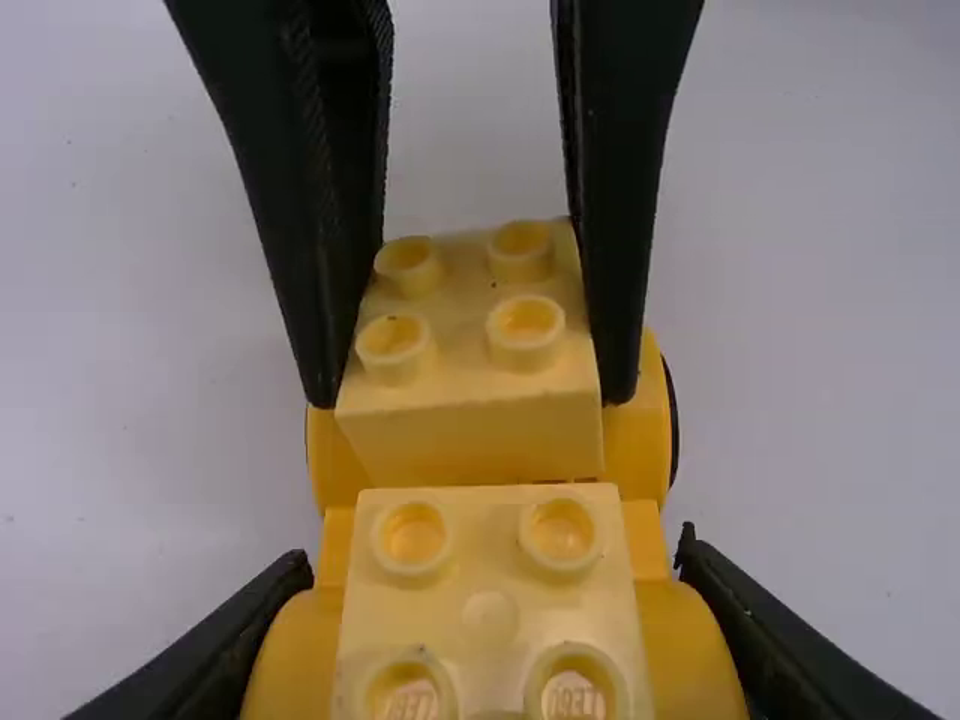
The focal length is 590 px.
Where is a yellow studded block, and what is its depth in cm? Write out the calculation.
Location: (491, 600)
Opposite edges: (344, 601), (635, 601)
Size in the image = 635 − 344 = 291 px
True size ≈ 3.1 cm
Depth = focal length × true size / size in the image = 590 × 3.1 / 291 = 6.3 cm
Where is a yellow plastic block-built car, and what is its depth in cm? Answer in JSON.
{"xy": [495, 434], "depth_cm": 7.2}
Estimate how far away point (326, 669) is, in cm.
6.4
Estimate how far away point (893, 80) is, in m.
0.205
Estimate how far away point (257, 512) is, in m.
0.111
